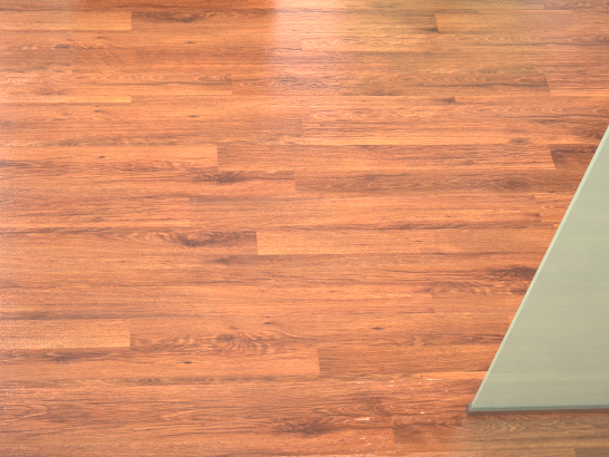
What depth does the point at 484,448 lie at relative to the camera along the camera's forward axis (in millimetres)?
2894

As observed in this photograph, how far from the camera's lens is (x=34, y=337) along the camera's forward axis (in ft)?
9.79

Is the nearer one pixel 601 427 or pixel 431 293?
pixel 601 427

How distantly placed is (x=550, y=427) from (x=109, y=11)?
2.33 metres

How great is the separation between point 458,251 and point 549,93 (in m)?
0.90

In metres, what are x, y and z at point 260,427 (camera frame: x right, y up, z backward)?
(-0.13, -0.59, -2.86)

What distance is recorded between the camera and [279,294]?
10.4 feet

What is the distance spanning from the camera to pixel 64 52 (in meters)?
3.82

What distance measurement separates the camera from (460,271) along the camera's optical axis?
10.9 ft

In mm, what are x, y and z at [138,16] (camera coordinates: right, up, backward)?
(-653, 825, -3997)

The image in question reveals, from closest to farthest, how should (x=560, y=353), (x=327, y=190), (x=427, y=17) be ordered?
(x=560, y=353), (x=327, y=190), (x=427, y=17)

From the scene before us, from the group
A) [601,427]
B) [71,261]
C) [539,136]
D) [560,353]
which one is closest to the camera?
[560,353]

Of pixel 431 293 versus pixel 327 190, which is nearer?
pixel 431 293

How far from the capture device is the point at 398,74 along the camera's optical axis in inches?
154

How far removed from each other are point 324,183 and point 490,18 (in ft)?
3.83

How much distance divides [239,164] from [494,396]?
1.24 meters

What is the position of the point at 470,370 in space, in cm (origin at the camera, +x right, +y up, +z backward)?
(52, -44, -307)

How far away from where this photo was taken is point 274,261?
10.7 ft

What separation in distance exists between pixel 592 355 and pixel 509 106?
1357mm

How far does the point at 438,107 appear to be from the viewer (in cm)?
382

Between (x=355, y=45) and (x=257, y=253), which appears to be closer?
(x=257, y=253)

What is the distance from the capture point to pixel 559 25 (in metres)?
4.20

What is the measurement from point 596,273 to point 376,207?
3.67 ft
